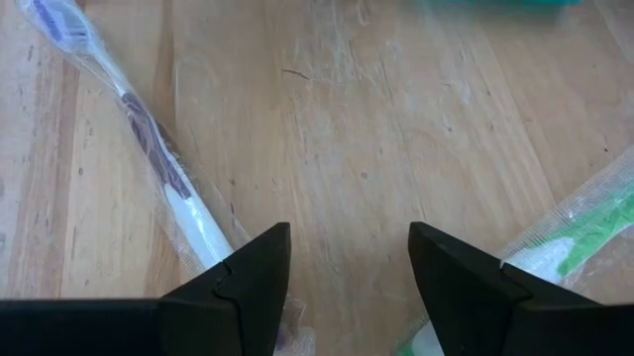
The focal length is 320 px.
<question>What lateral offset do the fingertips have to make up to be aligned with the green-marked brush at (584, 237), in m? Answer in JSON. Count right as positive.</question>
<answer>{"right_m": 0.079}</answer>
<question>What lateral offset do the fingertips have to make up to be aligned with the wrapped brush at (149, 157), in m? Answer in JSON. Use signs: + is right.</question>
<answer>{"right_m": -0.081}</answer>
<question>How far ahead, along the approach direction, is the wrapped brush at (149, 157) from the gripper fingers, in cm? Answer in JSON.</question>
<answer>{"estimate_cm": 3.1}</answer>
